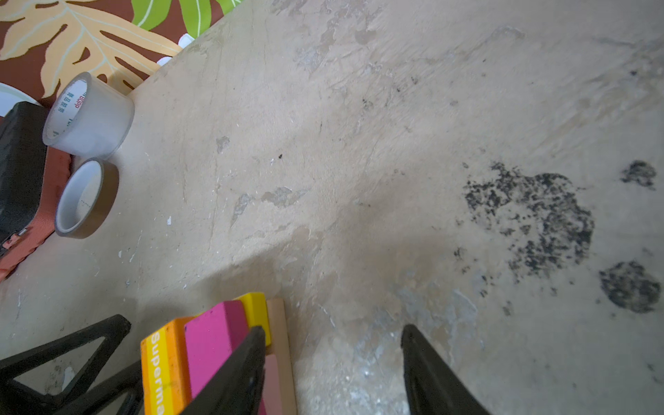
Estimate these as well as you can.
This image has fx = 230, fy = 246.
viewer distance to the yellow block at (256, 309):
13 centimetres
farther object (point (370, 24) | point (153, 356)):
Point (370, 24)
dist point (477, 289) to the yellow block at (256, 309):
12 centimetres
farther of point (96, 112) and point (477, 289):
Point (96, 112)
